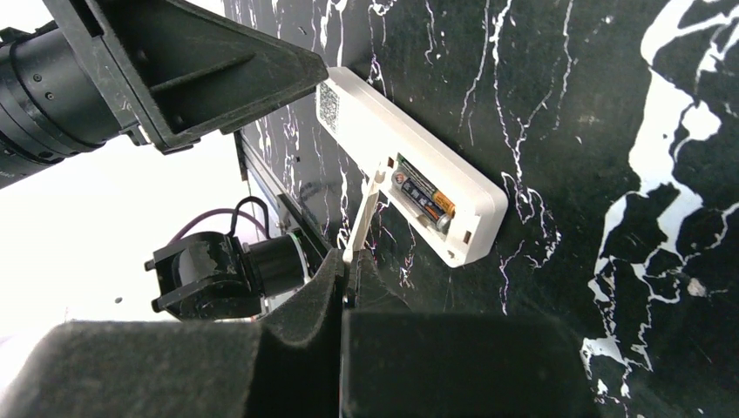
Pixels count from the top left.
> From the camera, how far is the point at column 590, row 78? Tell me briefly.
Looks like 11.0 cm.
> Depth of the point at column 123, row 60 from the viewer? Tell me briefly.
About 15.9 cm from the camera.
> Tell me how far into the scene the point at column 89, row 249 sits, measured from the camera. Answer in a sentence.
It's 59.8 cm away.
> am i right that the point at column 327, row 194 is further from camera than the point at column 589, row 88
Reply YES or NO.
YES.
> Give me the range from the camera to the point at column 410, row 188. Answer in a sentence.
I'd estimate 17.5 cm.
